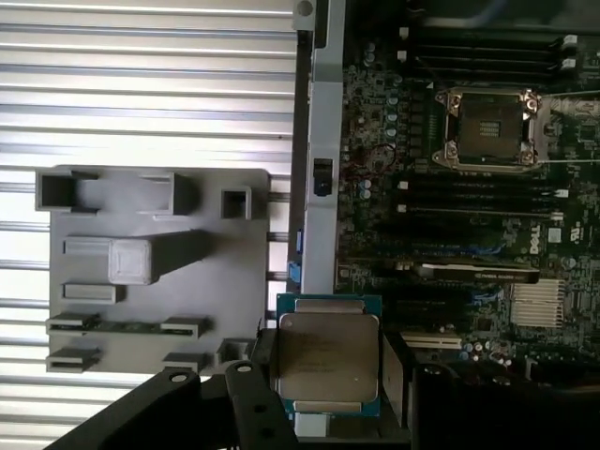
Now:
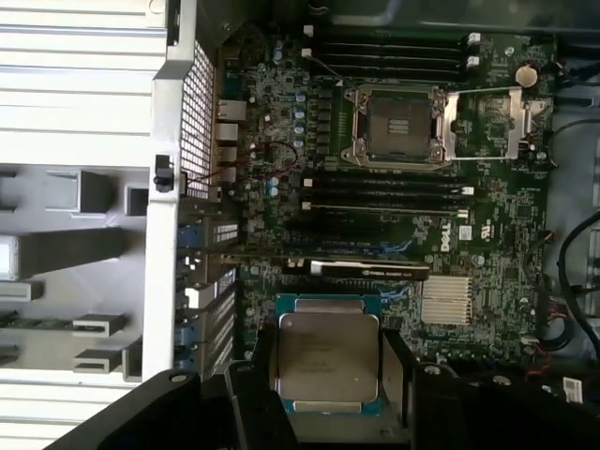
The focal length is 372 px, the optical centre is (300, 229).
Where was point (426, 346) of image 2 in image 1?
[514, 348]
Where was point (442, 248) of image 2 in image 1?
[532, 251]
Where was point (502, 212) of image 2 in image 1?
[591, 214]
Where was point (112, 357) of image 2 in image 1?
[200, 361]
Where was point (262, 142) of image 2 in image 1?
[352, 144]
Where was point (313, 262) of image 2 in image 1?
[424, 265]
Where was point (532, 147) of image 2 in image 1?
out of view
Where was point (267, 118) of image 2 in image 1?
[361, 120]
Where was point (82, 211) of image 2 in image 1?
[173, 214]
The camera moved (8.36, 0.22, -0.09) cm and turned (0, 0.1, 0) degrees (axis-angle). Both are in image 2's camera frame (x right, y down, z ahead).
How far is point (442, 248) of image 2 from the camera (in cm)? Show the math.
Same point in image 1: (532, 251)
Lens distortion: small
Without the rotation = (532, 251) rotated by (0, -0.1, 0) degrees = (531, 251)
Disparity in x = 531 - 442 = 89 px
Pixels from centre = 531 - 300 = 231 px
Depth = (focal length * move right - pixels from centre * move ahead) / disparity = (372 * 8.36 - 231 * (-0.09)) / 89 = (3109.92 - (-20.79)) / 89 = 3130.71 / 89 = 35.2 cm
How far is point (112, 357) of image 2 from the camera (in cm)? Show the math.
Same point in image 1: (200, 361)
Lens distortion: small
Without the rotation = (200, 361) rotated by (0, -0.1, 0) degrees = (199, 361)
Disparity in x = 199 - 112 = 87 px
Pixels from centre = 199 - 300 = -101 px
Depth = (focal length * move right - pixels from centre * move ahead) / disparity = (372 * 8.36 - (-101) * (-0.09)) / 87 = (3109.92 - 9.09) / 87 = 3100.83 / 87 = 35.6 cm
